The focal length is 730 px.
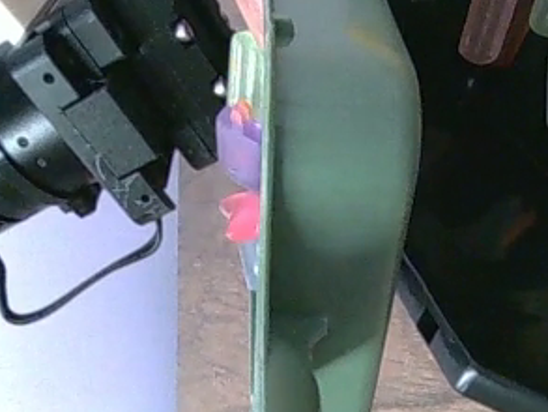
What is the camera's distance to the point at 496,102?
0.265 m

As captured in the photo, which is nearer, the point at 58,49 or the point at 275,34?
the point at 275,34

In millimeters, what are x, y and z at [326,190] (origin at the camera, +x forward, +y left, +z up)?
(108, -8, 2)

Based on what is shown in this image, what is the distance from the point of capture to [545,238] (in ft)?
0.686

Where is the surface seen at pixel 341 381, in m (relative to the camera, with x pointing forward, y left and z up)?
(0.131, -0.012, -0.032)

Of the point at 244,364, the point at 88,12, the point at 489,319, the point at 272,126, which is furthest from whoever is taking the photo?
the point at 244,364

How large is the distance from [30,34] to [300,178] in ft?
0.452

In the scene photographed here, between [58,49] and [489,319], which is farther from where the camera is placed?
[58,49]

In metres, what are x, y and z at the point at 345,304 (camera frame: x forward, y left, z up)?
(0.120, -0.012, -0.016)

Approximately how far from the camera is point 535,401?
151 millimetres

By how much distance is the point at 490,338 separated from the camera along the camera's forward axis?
16.5 cm

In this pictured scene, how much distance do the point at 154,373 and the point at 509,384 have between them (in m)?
0.548

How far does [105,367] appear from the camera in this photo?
64.6 cm

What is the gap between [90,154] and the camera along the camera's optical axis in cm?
21.9

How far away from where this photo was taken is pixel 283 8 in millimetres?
122

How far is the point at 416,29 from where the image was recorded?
0.262 meters

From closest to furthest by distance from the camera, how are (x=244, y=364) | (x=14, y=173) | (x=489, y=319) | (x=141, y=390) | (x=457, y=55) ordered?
(x=489, y=319), (x=14, y=173), (x=457, y=55), (x=244, y=364), (x=141, y=390)

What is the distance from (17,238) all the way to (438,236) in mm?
504

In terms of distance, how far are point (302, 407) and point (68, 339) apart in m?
0.577

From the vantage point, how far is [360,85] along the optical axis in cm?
11.0

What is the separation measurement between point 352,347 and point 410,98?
0.044 m

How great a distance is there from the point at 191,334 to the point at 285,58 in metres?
0.498

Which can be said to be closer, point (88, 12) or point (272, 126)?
point (272, 126)
